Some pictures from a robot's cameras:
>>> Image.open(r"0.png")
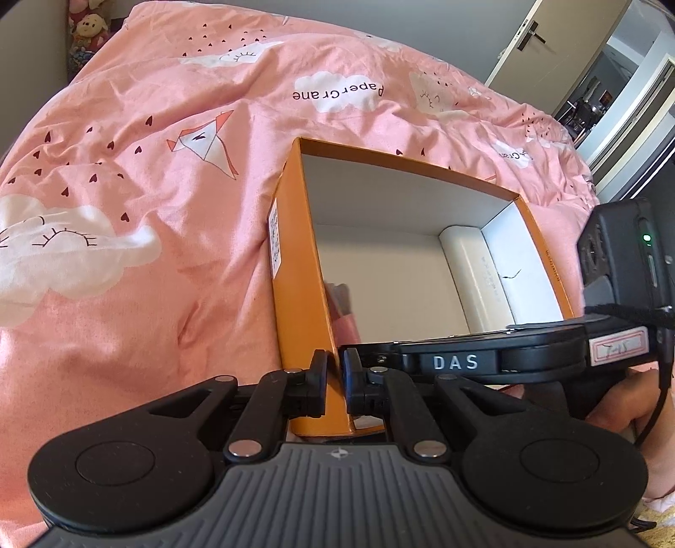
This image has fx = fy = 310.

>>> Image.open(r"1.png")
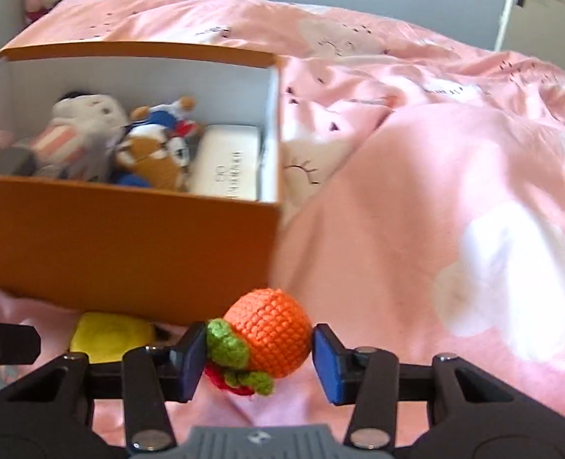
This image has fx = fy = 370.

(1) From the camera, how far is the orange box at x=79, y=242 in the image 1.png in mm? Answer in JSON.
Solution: {"answer_mm": 155}
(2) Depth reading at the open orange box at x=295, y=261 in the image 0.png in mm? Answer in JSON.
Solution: {"answer_mm": 223}
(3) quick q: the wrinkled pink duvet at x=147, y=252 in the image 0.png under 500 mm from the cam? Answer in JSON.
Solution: {"answer": true}
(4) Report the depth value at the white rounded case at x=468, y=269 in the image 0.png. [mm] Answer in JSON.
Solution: {"answer_mm": 369}
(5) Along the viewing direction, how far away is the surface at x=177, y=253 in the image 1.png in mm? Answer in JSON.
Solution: {"answer_mm": 165}
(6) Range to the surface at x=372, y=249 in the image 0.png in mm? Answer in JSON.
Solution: {"answer_mm": 353}
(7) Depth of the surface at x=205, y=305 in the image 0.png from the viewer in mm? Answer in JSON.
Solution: {"answer_mm": 252}
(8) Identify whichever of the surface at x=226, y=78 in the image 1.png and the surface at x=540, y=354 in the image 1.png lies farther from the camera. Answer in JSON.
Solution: {"answer": "surface at x=226, y=78 in the image 1.png"}
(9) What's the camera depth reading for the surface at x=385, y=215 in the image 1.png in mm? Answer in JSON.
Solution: {"answer_mm": 276}
